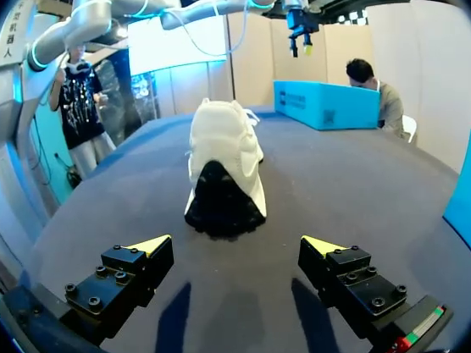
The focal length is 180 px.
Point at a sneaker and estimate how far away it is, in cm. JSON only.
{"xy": [224, 170], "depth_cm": 14.6}
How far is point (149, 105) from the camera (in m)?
1.941
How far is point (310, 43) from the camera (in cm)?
43.1
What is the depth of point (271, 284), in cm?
12.3
